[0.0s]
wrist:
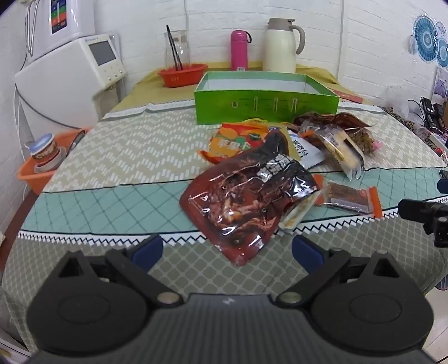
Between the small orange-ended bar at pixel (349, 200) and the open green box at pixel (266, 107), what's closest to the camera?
The small orange-ended bar.
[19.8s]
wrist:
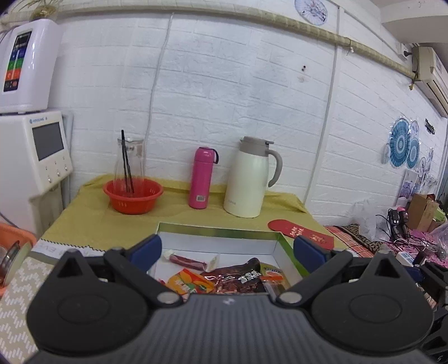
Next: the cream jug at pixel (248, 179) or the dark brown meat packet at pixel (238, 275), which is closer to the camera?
The dark brown meat packet.
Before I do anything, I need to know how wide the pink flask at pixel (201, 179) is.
6.5 cm.
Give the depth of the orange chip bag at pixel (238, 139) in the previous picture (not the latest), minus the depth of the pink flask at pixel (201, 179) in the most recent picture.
-38.5 cm.
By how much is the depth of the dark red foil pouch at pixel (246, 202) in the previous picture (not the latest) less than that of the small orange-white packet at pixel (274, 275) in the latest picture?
19.2 cm.
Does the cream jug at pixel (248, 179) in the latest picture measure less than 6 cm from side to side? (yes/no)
No.
